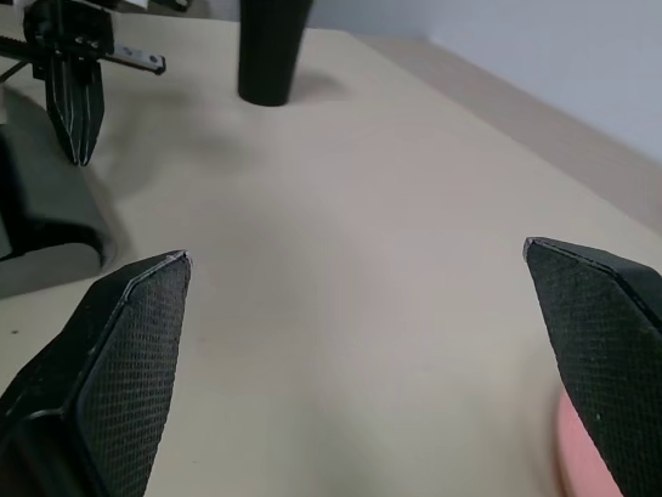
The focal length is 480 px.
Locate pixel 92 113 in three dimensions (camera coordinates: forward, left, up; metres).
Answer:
(0.318, 0.163, 0.092)

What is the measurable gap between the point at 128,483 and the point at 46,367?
2.1 cm

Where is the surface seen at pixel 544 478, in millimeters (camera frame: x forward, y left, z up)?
(234, -102, -110)

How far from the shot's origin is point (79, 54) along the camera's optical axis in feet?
0.993

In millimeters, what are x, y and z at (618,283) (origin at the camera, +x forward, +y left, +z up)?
(73, -43, -5)

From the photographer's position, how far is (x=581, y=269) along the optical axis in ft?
0.271

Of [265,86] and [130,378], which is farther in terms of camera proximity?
[265,86]

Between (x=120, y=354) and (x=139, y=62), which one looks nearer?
(x=120, y=354)

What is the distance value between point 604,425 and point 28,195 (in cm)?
29.5

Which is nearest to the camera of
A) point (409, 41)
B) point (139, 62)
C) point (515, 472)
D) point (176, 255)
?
point (176, 255)

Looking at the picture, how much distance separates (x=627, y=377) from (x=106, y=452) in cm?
7.3

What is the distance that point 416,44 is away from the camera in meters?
0.877

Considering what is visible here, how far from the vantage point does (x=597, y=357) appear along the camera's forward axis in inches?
3.09

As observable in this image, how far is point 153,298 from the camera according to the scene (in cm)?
8.0

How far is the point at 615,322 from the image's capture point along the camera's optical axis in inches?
2.90

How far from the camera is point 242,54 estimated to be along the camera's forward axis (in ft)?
1.607

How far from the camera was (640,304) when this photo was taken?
6.9cm

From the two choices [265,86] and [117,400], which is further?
[265,86]

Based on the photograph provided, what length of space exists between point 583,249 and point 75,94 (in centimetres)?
32.4

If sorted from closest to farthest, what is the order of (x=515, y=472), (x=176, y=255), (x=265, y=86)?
(x=176, y=255), (x=515, y=472), (x=265, y=86)

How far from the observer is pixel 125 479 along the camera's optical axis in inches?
2.61

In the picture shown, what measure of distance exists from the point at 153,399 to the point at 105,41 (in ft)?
1.004

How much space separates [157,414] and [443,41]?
0.887m
